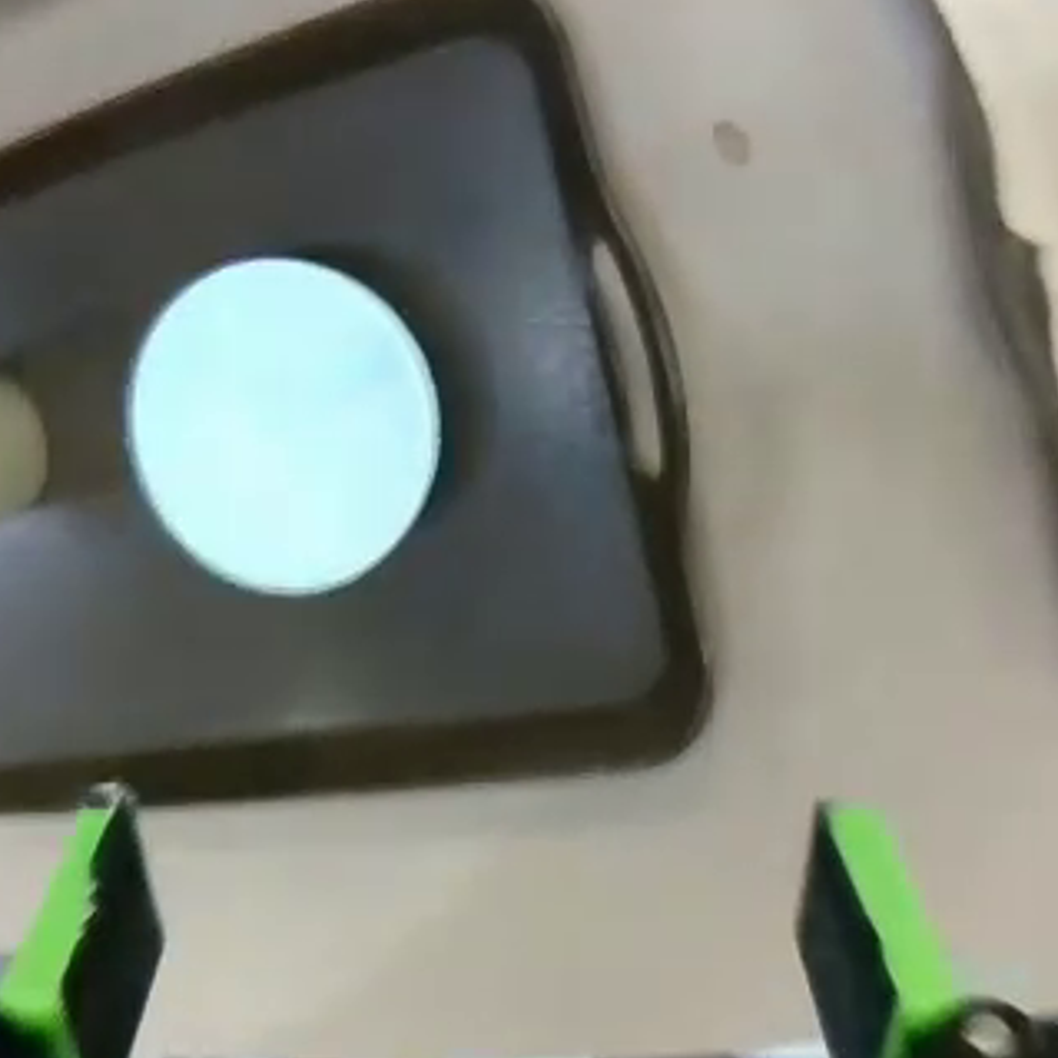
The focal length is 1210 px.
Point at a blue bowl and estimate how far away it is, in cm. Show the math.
Pixel: (286, 429)
Edges: (283, 260), (283, 595)
Apparent span = 595 − 260 = 335 px
Real span ≈ 11.7 cm
Depth = focal length × real span ÷ apparent span = 1210 × 11.7 ÷ 335 = 42.3 cm
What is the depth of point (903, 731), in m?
0.422
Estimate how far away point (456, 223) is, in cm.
42.9
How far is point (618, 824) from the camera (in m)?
0.467
